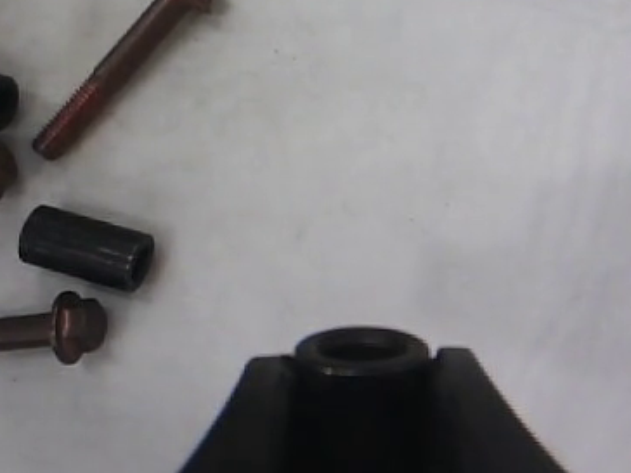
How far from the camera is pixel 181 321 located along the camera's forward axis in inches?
10.12

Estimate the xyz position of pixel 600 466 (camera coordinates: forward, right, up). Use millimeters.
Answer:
(245, 80, -65)

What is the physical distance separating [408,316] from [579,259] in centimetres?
5.3

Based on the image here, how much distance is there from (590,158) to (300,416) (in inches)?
6.65

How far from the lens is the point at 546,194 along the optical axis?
24.8 cm

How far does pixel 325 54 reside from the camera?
257 millimetres

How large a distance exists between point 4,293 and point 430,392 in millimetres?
189

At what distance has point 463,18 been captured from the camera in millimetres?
252

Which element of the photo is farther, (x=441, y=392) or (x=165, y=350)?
(x=165, y=350)

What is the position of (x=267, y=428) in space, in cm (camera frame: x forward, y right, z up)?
(9.7, -0.5, -2.1)

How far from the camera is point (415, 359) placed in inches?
4.27

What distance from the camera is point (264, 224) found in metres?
0.256

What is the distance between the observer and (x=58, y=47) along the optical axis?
26.5 cm

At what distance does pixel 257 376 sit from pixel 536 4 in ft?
0.589

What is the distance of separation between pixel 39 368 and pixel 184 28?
0.361ft

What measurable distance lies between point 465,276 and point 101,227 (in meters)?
0.107

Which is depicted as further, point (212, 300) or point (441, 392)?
point (212, 300)

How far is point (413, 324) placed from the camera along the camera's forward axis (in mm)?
250

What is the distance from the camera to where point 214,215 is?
0.844ft

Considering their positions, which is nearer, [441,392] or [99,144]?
[441,392]

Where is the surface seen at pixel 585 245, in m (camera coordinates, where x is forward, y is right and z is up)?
(0.246, 0.079, -0.003)
